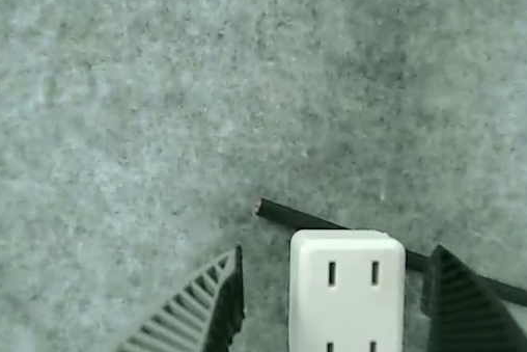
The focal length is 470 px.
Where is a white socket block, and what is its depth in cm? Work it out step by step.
Position in the image: (347, 318)
Endpoints: (288, 329), (403, 329)
Span in pixels = 403 - 288 = 115 px
Real span ≈ 3.1 cm
Depth = focal length · real span / span in pixels = 470 · 3.1 / 115 = 12.7 cm
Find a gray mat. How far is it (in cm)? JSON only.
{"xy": [117, 53], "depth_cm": 14.0}
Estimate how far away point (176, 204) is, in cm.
14.1
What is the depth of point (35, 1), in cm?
13.7
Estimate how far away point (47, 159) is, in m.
0.14
